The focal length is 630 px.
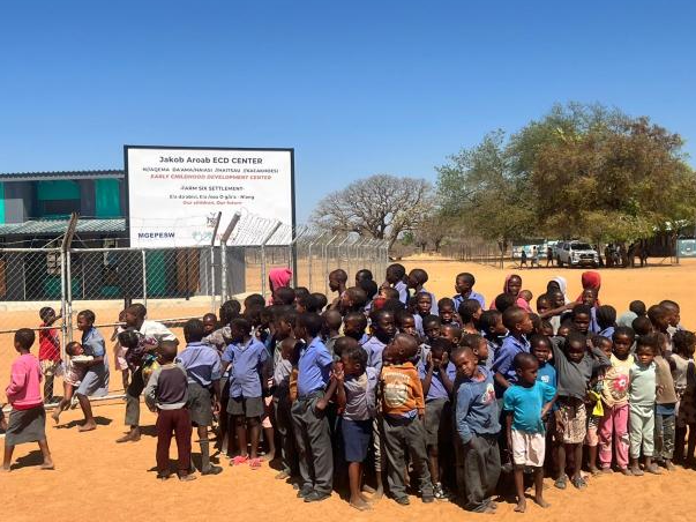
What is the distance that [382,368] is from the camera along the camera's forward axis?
4919mm

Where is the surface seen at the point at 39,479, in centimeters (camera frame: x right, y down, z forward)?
(-280, 199, 573)

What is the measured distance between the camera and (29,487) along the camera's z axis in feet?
18.1

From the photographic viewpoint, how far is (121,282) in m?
20.8

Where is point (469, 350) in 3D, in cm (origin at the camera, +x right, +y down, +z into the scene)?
(90, 66, 468)

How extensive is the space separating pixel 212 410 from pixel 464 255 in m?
51.1

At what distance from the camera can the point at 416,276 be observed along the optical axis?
7448mm

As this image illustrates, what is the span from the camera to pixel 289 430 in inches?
218

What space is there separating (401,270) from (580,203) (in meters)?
31.3

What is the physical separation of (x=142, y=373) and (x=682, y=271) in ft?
93.1

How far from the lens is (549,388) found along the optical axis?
4.89m

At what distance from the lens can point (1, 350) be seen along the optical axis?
13.4m

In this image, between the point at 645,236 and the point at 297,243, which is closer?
the point at 297,243

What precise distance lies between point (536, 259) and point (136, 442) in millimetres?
35777

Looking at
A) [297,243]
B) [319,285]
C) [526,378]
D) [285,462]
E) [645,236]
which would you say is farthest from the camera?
[645,236]

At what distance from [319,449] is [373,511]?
25.0 inches

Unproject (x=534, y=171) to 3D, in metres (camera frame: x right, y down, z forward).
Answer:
(11.42, -5.46, 38.54)

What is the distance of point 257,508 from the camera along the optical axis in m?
4.99

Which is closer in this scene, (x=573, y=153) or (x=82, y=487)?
(x=82, y=487)

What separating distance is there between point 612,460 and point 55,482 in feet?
16.4

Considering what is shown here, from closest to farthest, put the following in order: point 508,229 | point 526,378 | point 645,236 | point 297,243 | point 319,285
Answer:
point 526,378 → point 297,243 → point 319,285 → point 645,236 → point 508,229

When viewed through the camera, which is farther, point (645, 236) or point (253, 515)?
point (645, 236)

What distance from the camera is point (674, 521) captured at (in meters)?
4.59
